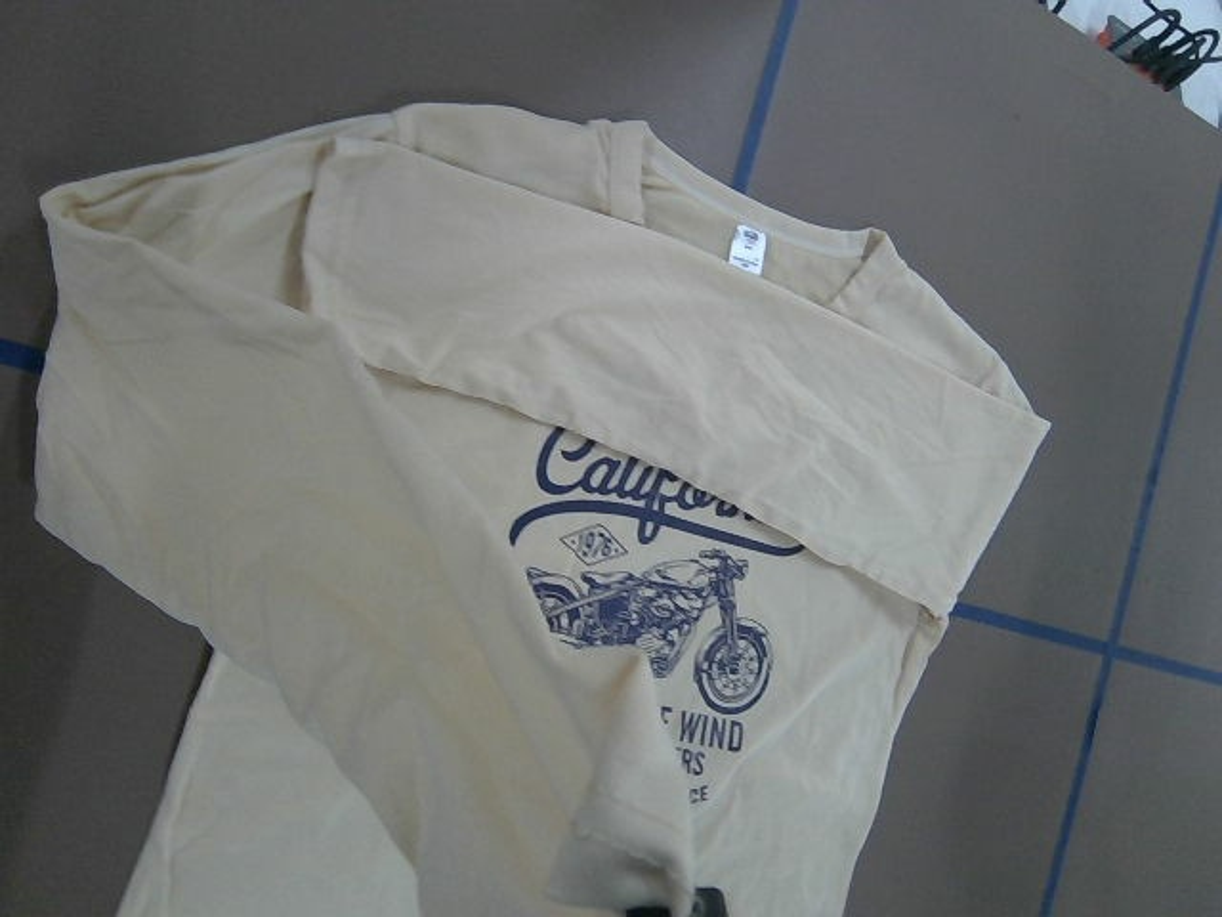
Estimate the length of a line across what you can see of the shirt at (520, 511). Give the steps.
Physical span ~ 53.3 cm
Opposite edges: (37, 511), (1003, 511)
Span in pixels = 1003 - 37 = 966 px
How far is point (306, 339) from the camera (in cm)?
32.3
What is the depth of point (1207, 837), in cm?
70.9
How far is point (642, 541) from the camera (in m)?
0.479
